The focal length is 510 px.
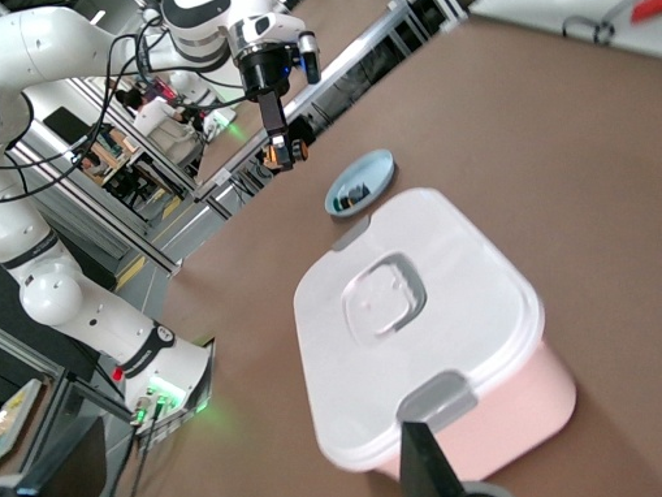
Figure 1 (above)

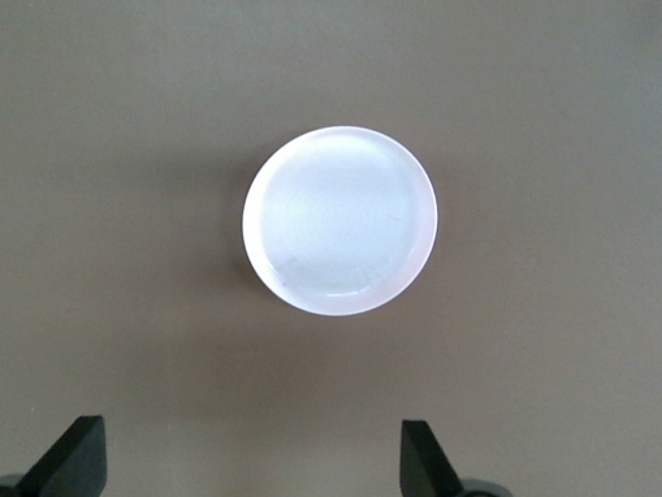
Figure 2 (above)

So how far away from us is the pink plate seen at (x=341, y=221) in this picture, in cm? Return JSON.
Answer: {"answer_cm": 49}
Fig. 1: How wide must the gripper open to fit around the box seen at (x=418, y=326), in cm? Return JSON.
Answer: {"answer_cm": 24}
